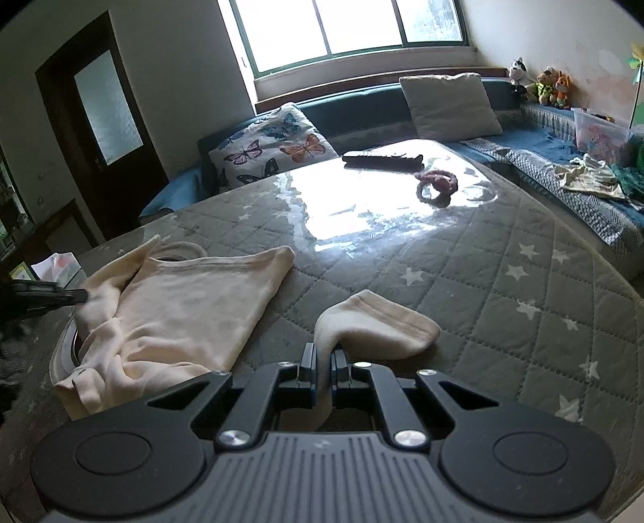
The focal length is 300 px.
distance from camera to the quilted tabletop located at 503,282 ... 235mm.
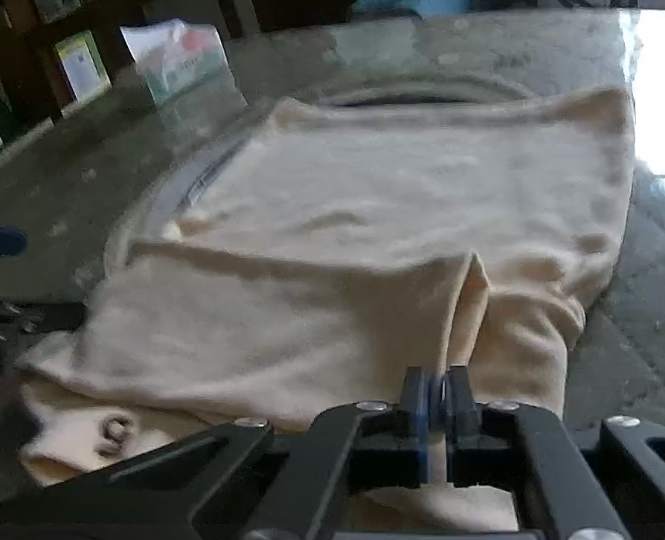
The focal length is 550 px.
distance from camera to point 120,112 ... 670mm.
